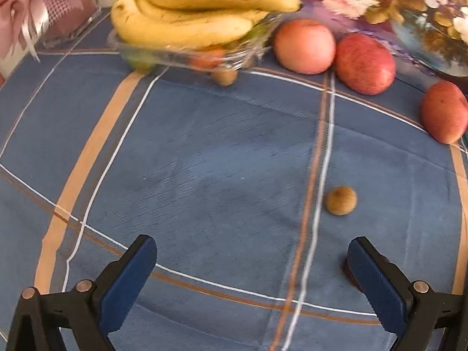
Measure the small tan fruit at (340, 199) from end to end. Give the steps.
Actual size ≈ 2.6 cm
Endpoints: (340, 185), (340, 216)
Size in pixels = 216 − 185 = 31 px
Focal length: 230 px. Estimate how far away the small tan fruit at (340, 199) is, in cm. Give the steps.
Depth = focal length × actual size / size in pixels = 230 × 2.6 / 31 = 19.3 cm
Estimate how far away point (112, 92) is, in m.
0.230
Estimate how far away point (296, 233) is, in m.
0.179
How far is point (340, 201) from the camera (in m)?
0.178
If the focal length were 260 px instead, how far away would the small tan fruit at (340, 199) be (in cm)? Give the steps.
Depth = focal length × actual size / size in pixels = 260 × 2.6 / 31 = 21.8 cm
